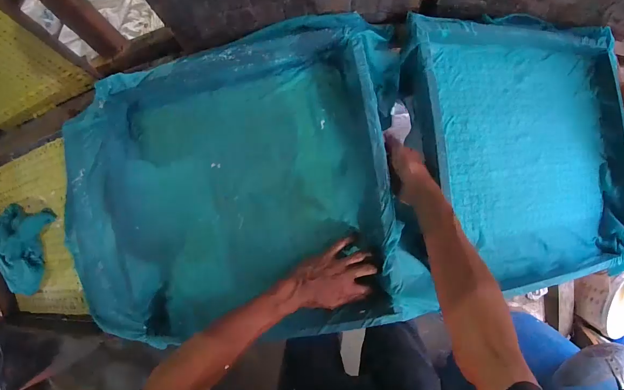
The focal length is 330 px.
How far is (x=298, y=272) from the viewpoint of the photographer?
0.55 meters

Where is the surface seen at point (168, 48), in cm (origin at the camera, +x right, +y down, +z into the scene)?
(-31.5, -32.0, 62.2)

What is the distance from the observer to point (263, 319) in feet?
1.48

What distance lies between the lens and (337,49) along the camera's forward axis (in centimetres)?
57.2

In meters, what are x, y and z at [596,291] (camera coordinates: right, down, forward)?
(1.288, 0.429, 1.026)

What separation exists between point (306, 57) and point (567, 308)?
1500 millimetres

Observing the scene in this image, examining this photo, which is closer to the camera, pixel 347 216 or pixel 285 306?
pixel 285 306

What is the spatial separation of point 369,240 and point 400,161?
0.15 m

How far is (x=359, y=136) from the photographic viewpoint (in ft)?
1.91

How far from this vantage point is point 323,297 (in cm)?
52.8

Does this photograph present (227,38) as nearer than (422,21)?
No

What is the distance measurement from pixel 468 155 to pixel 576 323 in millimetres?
1378

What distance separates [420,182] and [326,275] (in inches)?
8.41

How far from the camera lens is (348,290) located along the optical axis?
55.2 cm

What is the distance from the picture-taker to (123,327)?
54.8 centimetres

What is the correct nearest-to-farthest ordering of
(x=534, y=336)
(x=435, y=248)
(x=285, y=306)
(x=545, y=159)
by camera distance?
(x=435, y=248), (x=285, y=306), (x=545, y=159), (x=534, y=336)

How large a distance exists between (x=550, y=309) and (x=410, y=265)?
118.3 cm

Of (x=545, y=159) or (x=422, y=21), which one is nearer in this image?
(x=422, y=21)

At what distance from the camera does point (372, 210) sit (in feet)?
1.81

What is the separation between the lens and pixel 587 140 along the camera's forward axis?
0.56 meters

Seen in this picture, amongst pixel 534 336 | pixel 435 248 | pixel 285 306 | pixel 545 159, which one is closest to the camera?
pixel 435 248

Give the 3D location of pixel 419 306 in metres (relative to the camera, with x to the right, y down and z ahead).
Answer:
(0.187, 0.194, 0.531)

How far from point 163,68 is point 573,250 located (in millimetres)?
919
